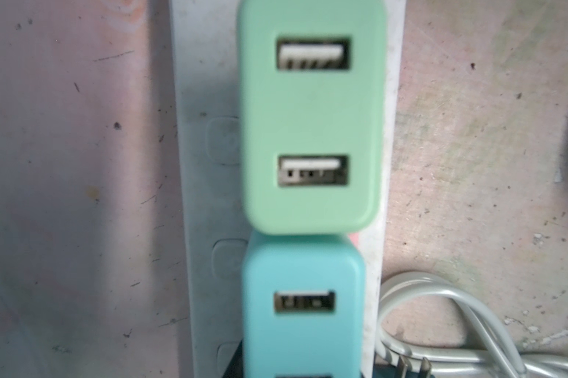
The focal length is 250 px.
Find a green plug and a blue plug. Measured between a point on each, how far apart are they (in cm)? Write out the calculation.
Green plug: pixel (311, 111), depth: about 4.1 cm
Blue plug: pixel (302, 323), depth: about 5.0 cm
Offset in the image plane: about 3.7 cm
Depth offset = 5.0 - 4.1 = 0.9 cm
Straight-line distance = sqrt(offset in the image plane^2 + depth offset^2) = sqrt(3.7^2 + 0.9^2) = 3.8 cm
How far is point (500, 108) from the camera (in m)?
0.12
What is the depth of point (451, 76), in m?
0.12
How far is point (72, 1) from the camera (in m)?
0.10
